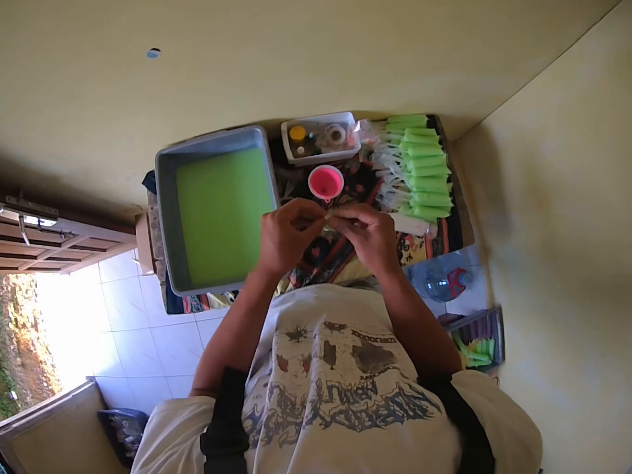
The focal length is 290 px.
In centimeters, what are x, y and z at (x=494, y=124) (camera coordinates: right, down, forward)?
(65.6, -40.0, 82.8)

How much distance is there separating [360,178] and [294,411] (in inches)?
26.89

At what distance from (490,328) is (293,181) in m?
1.132

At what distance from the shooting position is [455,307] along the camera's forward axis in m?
1.409

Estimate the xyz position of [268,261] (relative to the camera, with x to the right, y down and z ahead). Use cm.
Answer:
(-7.1, 3.7, 42.1)

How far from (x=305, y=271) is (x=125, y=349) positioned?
1.412 meters

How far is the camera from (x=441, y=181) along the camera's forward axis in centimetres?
76.4

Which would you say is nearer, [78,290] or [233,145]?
[233,145]

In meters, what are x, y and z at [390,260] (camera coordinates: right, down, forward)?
(0.117, 0.037, 0.436)

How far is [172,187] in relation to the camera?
0.712 metres

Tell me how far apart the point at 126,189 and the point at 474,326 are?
154.6cm

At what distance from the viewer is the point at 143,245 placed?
1083mm

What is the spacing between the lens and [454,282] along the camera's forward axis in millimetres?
1058

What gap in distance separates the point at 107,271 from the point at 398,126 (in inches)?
67.55

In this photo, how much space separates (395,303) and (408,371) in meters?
0.123

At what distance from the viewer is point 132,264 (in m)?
1.404

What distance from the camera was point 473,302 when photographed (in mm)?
1269

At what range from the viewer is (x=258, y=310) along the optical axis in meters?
0.426

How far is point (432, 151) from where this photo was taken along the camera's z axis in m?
0.762
